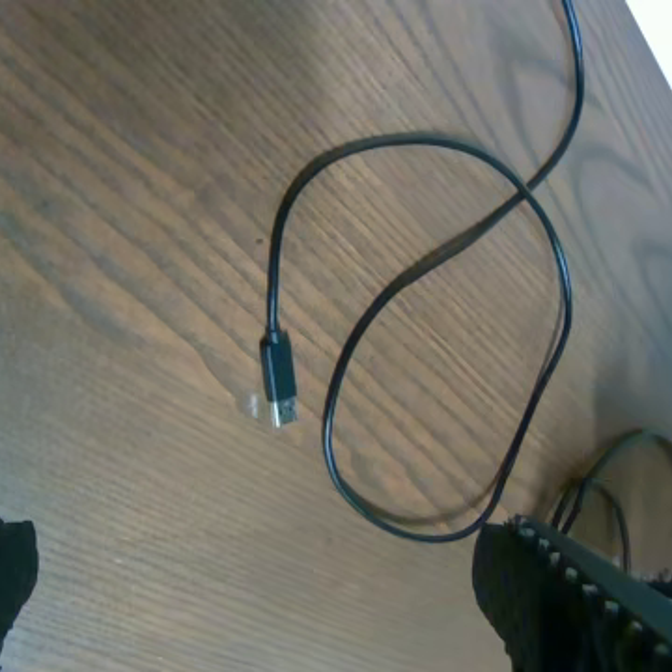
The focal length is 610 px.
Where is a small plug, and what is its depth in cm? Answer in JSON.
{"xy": [277, 344], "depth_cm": 28.7}
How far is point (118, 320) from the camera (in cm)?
24.8
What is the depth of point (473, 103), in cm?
33.2
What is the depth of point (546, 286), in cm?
39.0
